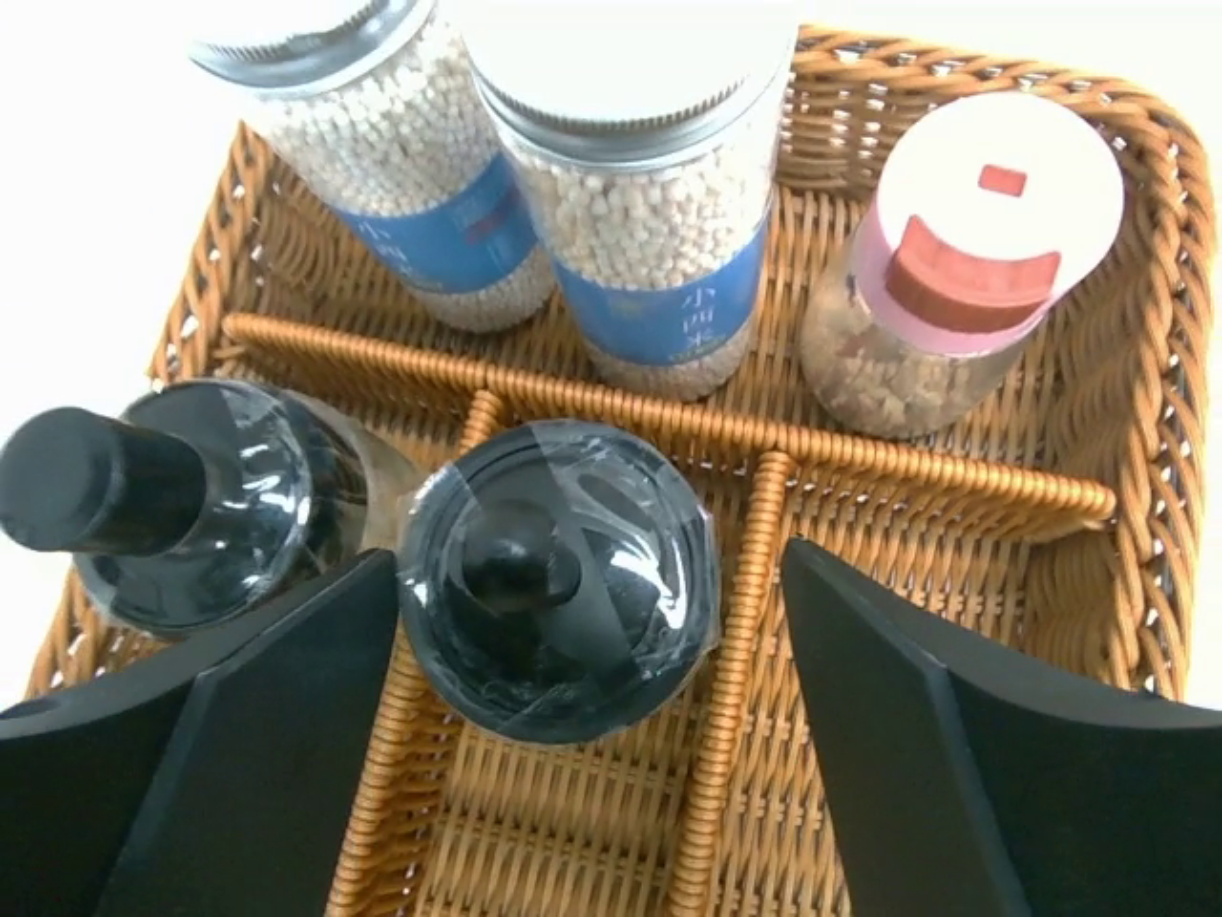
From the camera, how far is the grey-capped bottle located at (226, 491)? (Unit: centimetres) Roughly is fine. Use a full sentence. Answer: The depth of the grey-capped bottle located at (226, 491) is 15cm.
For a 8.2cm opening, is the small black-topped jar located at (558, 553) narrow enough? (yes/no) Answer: Yes
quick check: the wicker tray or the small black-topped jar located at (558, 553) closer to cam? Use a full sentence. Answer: The wicker tray and the small black-topped jar located at (558, 553) differ in depth, and the closer of them is the small black-topped jar.
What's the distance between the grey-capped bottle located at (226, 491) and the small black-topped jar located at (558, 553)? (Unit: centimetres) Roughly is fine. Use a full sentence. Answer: The 3D distance between the grey-capped bottle located at (226, 491) and the small black-topped jar located at (558, 553) comes to 8cm.
